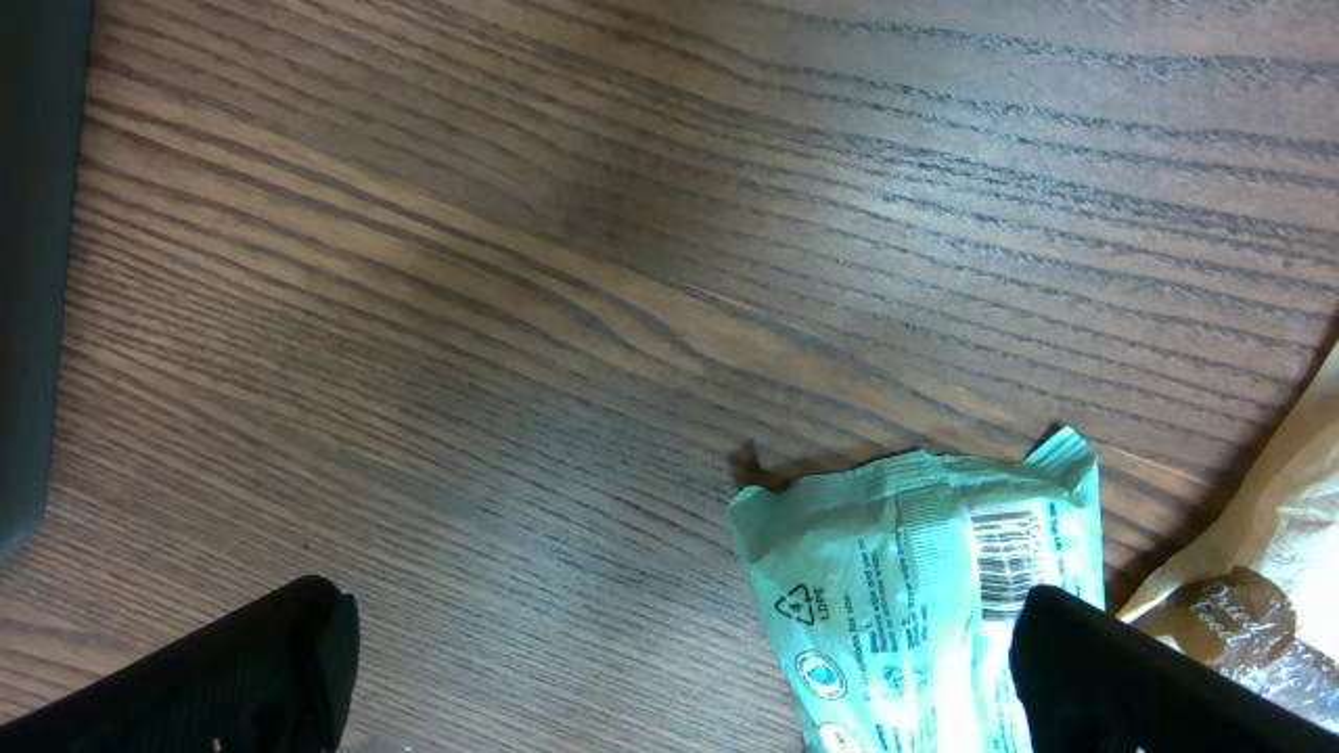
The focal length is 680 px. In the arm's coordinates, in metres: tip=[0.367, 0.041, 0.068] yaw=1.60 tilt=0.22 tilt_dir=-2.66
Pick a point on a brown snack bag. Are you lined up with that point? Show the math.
Brown snack bag: pixel (1239, 599)
Spot straight below the gripper: (697, 438)
Gap right in the image ≈ 0.116 m
Gap up in the image ≈ -0.024 m
Image right, in the arm's axes = (cos(yaw), sin(yaw)) = (cos(1.60), sin(1.60)) = (-0.029, 1.000)
Image up, in the arm's axes = (-sin(yaw), cos(yaw)) = (-1.000, -0.029)
Move = gap right · image right + gap up · image up = 0.116 · (-0.029, 1.000) + (-0.024) · (-1.000, -0.029) = (0.021, 0.117) m
New position = tip + move = (0.367, 0.041) + (0.021, 0.117) = (0.388, 0.158) m
Distance to move = √(0.021² + 0.117²) = 0.119 m
Lined up (within 0.02 m)? 0.119 ≥ 0.02, so no
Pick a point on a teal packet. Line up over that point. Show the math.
Teal packet: pixel (900, 551)
Spot straight below the gripper: (697, 438)
Gap right in the image ≈ 0.046 m
Gap up in the image ≈ -0.016 m
Image right, in the arm's axes = (cos(yaw), sin(yaw)) = (cos(1.60), sin(1.60)) = (-0.029, 1.000)
Image up, in the arm's axes = (-sin(yaw), cos(yaw)) = (-1.000, -0.029)
Move = gap right · image right + gap up · image up = 0.046 · (-0.029, 1.000) + (-0.016) · (-1.000, -0.029) = (0.015, 0.046) m
New position = tip + move = (0.367, 0.041) + (0.015, 0.046) = (0.382, 0.087) m
Distance to move = √(0.015² + 0.046²) = 0.048 m
Lined up to begin with (within 0.02 m)? 0.048 ≥ 0.02, so no
